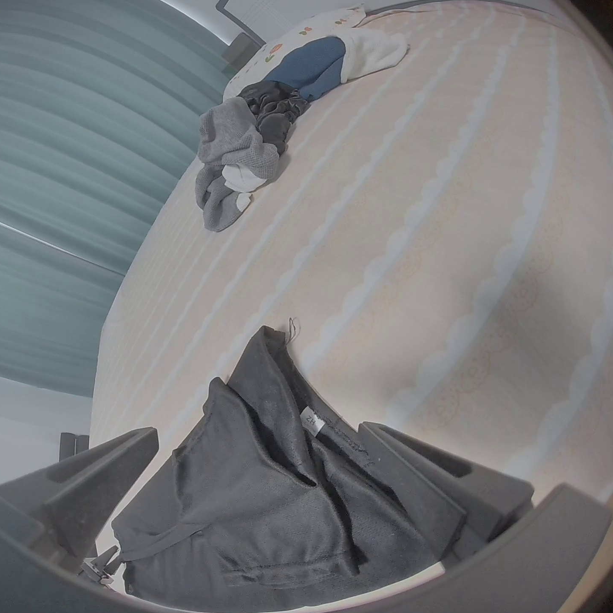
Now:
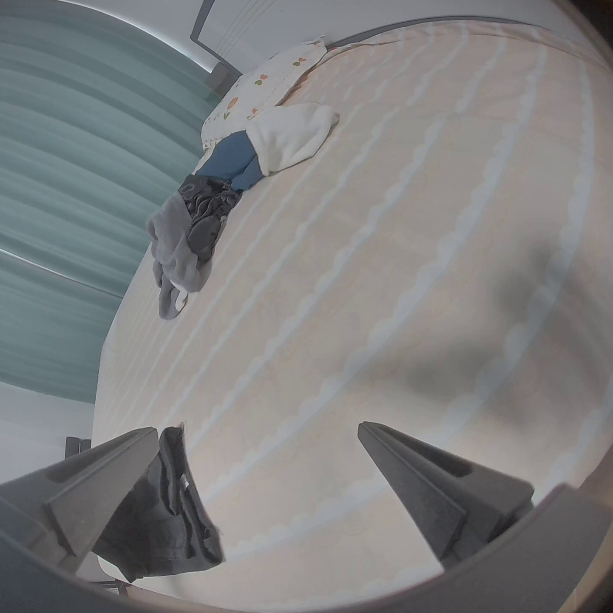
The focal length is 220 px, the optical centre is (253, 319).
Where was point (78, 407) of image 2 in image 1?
[72, 400]
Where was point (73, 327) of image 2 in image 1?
[69, 309]
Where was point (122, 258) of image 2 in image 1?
[127, 232]
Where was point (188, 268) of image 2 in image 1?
[267, 146]
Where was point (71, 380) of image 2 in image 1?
[66, 371]
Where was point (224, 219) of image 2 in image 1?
[292, 123]
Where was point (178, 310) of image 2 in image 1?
[240, 211]
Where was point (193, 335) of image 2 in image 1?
[281, 216]
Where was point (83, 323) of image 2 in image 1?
[81, 305]
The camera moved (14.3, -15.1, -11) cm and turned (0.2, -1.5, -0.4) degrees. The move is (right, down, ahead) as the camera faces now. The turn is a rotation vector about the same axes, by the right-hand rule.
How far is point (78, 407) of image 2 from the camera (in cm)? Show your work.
Same point in image 1: (72, 400)
Lens distortion: too large to triangulate
Depth by eye ≈ 207.4 cm
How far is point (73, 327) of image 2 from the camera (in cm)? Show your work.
Same point in image 1: (69, 309)
Lens distortion: too large to triangulate
Depth by eye ≈ 158.9 cm
